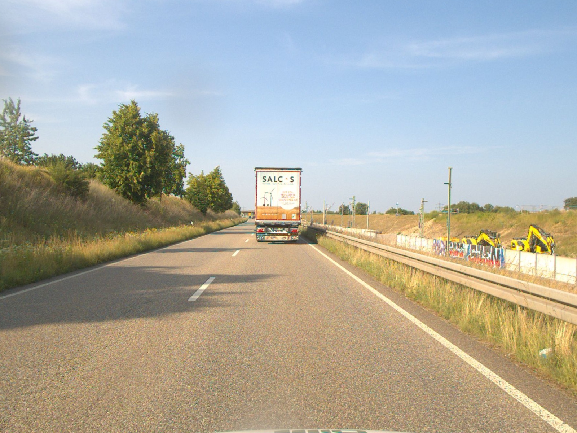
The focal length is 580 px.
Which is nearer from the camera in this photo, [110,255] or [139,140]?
[110,255]

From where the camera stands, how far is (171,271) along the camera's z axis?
16.5m

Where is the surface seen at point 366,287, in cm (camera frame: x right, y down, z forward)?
(175, 151, 1305)

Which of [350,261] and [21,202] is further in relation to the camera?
[21,202]

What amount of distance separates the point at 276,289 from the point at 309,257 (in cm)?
990

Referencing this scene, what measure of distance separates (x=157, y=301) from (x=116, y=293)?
172cm

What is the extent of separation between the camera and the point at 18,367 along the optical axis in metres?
5.99

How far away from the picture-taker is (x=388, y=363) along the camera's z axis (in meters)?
6.22

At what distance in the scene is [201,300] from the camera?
425 inches

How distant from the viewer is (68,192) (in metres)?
32.6

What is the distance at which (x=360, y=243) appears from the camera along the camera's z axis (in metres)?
21.5

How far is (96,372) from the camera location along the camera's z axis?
229 inches

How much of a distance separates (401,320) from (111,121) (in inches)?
1701

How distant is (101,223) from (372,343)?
1113 inches

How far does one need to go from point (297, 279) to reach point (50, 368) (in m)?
9.01

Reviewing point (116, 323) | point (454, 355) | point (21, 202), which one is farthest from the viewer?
point (21, 202)

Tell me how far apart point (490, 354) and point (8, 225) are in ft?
63.4

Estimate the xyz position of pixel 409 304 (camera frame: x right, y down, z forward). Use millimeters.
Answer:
(2184, 1510, 10543)

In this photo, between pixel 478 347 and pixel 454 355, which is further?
pixel 478 347

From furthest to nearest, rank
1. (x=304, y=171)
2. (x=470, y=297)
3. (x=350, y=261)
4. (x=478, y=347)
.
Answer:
(x=304, y=171), (x=350, y=261), (x=470, y=297), (x=478, y=347)

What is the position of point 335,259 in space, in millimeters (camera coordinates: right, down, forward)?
(1727, 1507, 21605)

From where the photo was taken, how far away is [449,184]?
56.2 m

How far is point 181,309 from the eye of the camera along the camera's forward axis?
381 inches
